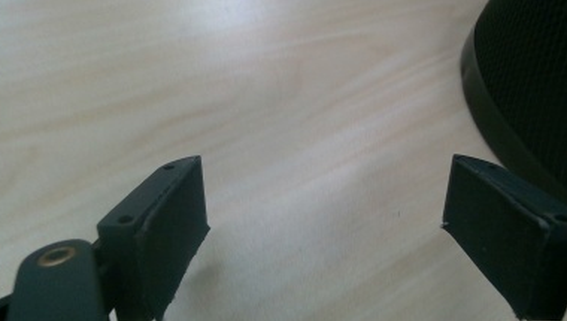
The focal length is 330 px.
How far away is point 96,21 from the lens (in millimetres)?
179

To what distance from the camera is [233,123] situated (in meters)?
0.156

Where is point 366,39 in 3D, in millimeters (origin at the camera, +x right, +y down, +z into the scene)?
(50, -73, 193)

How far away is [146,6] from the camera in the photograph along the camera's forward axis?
0.188 meters

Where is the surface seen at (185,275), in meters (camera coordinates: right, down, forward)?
(-0.036, 0.043, 0.123)

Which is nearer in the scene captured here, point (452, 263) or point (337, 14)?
point (452, 263)

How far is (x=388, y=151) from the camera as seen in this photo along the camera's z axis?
0.513 ft

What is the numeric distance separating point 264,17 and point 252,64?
0.131 feet

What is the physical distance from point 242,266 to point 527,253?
0.093 m

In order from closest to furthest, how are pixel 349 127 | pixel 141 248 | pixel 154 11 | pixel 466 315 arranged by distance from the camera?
1. pixel 141 248
2. pixel 466 315
3. pixel 349 127
4. pixel 154 11

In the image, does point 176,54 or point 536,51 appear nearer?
point 536,51

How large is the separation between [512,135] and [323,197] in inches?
3.71

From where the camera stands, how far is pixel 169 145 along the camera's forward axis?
0.147m

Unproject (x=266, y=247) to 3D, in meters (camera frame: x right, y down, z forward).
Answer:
(-0.007, 0.034, 0.130)

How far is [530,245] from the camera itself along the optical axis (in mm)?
64

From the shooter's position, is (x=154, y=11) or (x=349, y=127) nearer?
(x=349, y=127)

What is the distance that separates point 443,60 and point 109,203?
193mm

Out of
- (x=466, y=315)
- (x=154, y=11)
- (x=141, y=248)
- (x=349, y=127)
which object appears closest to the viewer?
(x=141, y=248)

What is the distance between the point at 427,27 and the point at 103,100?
194 mm

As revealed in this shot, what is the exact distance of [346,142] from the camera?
6.16 inches

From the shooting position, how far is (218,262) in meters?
0.126

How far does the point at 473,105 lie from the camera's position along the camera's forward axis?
0.168 meters
